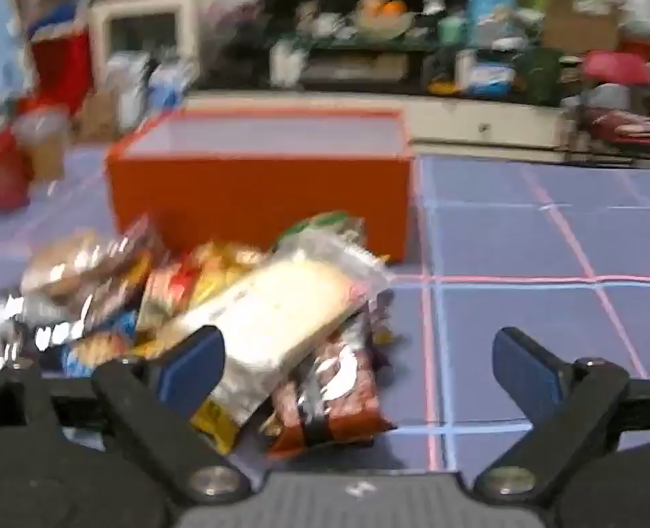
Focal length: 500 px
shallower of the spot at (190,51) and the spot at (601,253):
spot at (601,253)
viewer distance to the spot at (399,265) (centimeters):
40
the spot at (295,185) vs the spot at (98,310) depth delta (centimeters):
6
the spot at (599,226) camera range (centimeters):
42
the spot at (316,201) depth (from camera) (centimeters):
41
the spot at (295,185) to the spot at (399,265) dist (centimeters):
10
